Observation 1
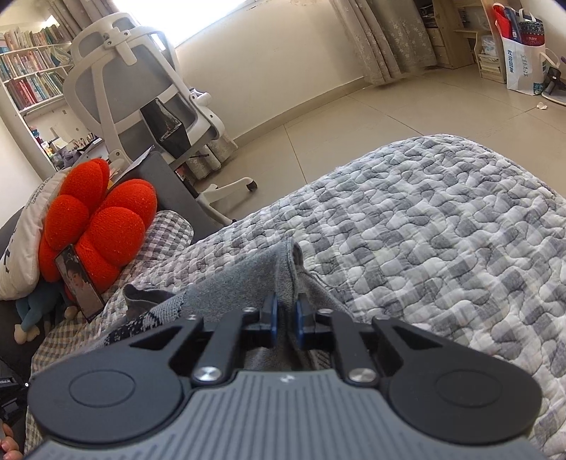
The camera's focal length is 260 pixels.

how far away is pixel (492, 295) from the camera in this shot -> Estimated at 13.6 cm.
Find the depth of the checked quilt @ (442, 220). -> Around 20.3 cm.
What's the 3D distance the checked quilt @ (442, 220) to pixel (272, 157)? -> Just about 151.1 cm.
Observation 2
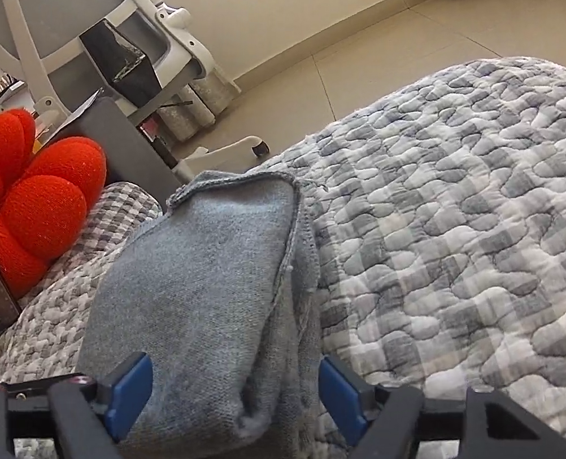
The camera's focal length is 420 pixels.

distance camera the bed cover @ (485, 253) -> Close to 18.4 cm.
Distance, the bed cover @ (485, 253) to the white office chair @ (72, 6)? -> That's roughly 106.2 cm.
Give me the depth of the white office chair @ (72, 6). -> I'd say 84.1 cm.
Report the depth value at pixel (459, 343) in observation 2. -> Around 15.8 cm.
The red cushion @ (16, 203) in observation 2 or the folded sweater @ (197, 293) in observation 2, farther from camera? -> The red cushion is further away.
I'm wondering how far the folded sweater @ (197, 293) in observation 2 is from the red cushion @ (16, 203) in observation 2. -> 49.6 cm or so.
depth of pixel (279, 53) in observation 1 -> Estimated at 170.2 cm.
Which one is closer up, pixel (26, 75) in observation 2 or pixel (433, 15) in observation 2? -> That's pixel (26, 75) in observation 2.
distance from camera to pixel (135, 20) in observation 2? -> That's 98.2 cm.
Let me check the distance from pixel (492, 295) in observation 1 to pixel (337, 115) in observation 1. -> About 175.6 cm apart.
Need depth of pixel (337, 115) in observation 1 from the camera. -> 165.1 cm, roughly.
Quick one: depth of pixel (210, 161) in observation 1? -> 188.7 cm or so.
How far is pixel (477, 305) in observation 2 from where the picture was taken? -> About 16.6 cm.
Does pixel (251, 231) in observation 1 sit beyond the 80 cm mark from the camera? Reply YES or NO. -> NO
